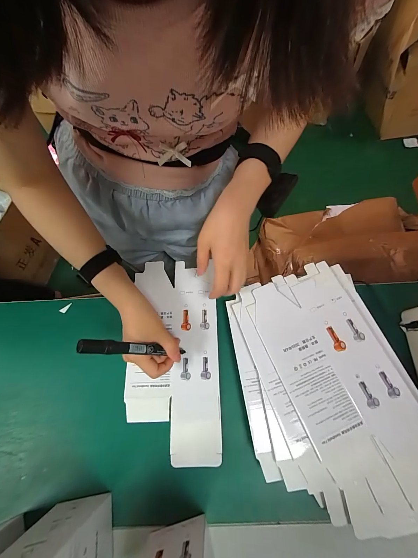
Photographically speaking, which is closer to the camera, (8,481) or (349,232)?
(8,481)

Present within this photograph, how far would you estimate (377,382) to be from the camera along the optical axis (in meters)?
0.300

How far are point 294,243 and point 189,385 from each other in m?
0.894

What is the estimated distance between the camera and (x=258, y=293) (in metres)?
0.346

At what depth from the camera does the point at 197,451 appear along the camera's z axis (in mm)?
327

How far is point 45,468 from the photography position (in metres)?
0.341

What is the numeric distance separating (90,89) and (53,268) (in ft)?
4.242

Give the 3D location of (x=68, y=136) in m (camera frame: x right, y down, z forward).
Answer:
(-0.211, -0.213, 0.358)

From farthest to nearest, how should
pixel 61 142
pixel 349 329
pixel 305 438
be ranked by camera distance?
pixel 61 142
pixel 349 329
pixel 305 438

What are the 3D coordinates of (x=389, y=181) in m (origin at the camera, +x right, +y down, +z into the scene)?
(1.181, -0.641, 1.567)

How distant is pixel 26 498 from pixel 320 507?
1.216 ft

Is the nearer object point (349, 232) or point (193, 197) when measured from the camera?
point (193, 197)

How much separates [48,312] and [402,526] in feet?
1.839

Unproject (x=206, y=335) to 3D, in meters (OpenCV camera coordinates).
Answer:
(-0.004, 0.087, 0.375)

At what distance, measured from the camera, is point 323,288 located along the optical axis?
344 mm

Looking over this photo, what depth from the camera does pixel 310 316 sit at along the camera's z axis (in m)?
0.330

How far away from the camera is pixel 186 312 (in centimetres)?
38.9

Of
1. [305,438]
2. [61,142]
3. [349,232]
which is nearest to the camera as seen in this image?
[305,438]

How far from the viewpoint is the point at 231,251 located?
0.291 meters

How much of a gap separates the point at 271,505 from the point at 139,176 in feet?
1.500

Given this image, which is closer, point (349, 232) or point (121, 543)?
point (121, 543)

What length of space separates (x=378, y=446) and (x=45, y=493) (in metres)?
0.423

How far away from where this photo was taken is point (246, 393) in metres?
0.322
